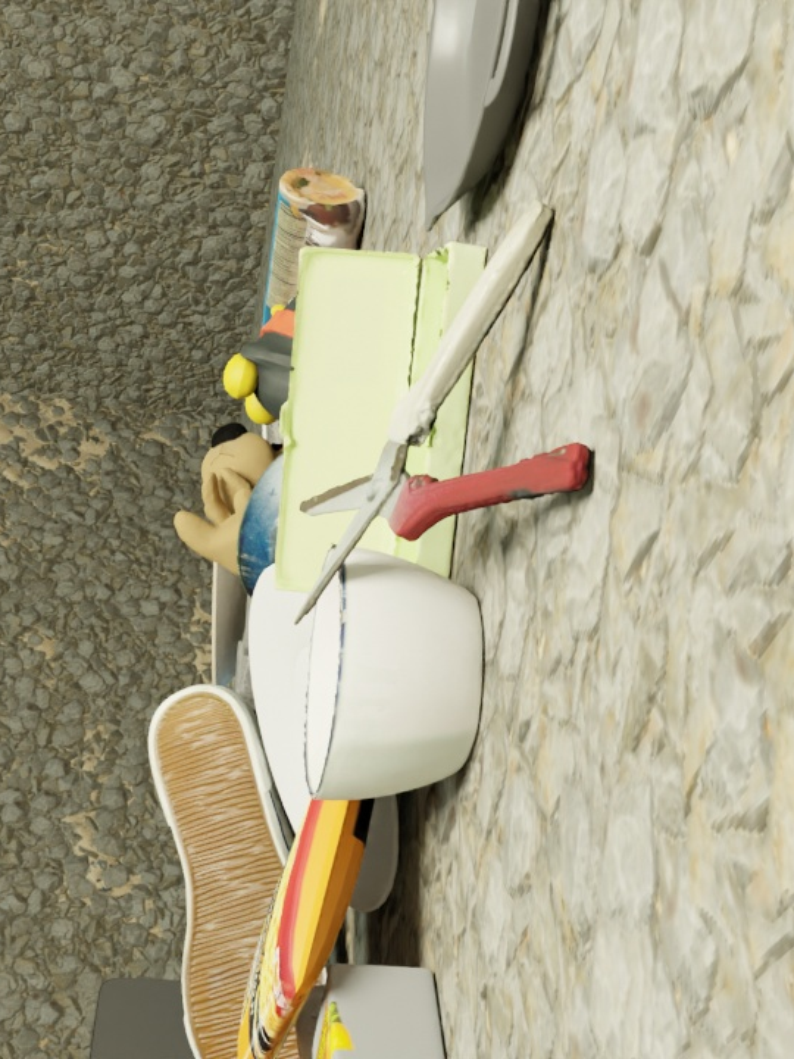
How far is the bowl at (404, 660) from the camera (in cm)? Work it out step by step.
Edges: (377, 553), (377, 798)
Real size ~ 11.0 cm
Apparent size = 798 - 553 = 245 px
Focal length ~ 1350 px
Depth = focal length * real size / apparent size = 1350 * 11.0 / 245 = 60.6 cm
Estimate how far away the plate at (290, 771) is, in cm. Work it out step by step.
Edges: (250, 597), (382, 904)
Real size ~ 19.7 cm
Apparent size = sqrt((382 - 250)**2 + (904 - 597)**2) = 334 px
Depth = focal length * real size / apparent size = 1350 * 19.7 / 334 = 79.6 cm
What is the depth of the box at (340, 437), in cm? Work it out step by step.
Edges: (338, 249), (301, 592)
Real size ~ 17.9 cm
Apparent size = sqrt((338 - 301)**2 + (592 - 249)**2) = 345 px
Depth = focal length * real size / apparent size = 1350 * 17.9 / 345 = 70.0 cm
